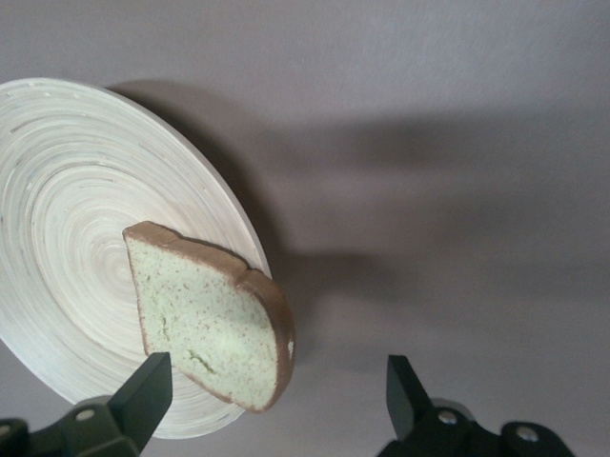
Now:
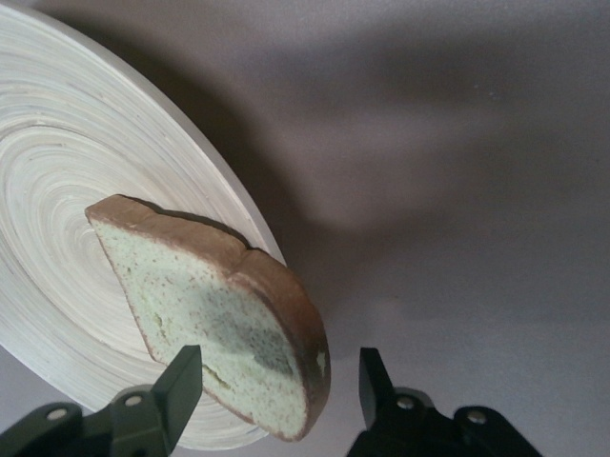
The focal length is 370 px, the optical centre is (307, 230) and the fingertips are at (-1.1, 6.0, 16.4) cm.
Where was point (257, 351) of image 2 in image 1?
[246, 339]
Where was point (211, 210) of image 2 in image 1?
[223, 240]
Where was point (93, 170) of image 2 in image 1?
[132, 202]
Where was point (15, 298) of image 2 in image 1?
[25, 297]
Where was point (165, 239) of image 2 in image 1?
[192, 256]
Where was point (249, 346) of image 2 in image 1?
[241, 335]
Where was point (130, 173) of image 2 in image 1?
[163, 208]
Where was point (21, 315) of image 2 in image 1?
[26, 312]
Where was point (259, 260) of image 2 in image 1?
[257, 276]
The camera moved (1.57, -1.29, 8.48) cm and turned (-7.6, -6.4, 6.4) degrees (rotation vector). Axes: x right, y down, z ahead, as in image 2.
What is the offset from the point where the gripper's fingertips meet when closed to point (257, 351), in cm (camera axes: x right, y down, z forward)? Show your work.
Same point in image 1: (246, 339)
Lens distortion: small
Without the rotation = (246, 339) rotated by (7.6, 6.4, -6.4) degrees = (298, 290)
Parallax in y = 290 − 351 = -61 px
Pixels from centre = 290 − 230 = 60 px
Depth = (focal length × move down − pixels from centre × move ahead) / parallax = (370 × (-1.29) − 60 × 8.48) / (-61) = (-477.3 − 508.8) / (-61) = -986.1 / (-61) = 16.2 cm
Right of the camera = (x − centre x) × depth / focal length = (257 − 307) × 16.2 / 370 = -2.2 cm
Down from the camera = (y − centre y) × depth / focal length = (351 − 230) × 16.2 / 370 = 5.3 cm
From the fingertips = (right, down, depth) − fingertips = (-2.2, 5.3, 16.2) − (-1.1, 6.0, 16.4) = (-1.1, -0.7, -0.2) cm
Between the fingers? yes
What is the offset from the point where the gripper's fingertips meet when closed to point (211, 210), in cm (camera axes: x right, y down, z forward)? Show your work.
Same point in image 1: (223, 240)
Lens distortion: small
Without the rotation = (223, 240) rotated by (7.6, 6.4, -6.4) degrees = (264, 198)
Parallax in x = 264 − 211 = 53 px
Pixels from centre = 264 − 307 = -43 px
Depth = (focal length × move right − pixels from centre × move ahead) / parallax = (370 × 1.57 − (-43) × 8.48) / 53 = (580.9 − (-364.64)) / 53 = 945.54 / 53 = 17.8 cm
Right of the camera = (x − centre x) × depth / focal length = (211 − 307) × 17.8 / 370 = -4.6 cm
Down from the camera = (y − centre y) × depth / focal length = (210 − 230) × 17.8 / 370 = -1.0 cm
From the fingertips = (right, down, depth) − fingertips = (-4.6, -1.0, 17.8) − (-1.1, 6.0, 16.4) = (-3.5, -7.0, 1.4) cm
Between the fingers? no
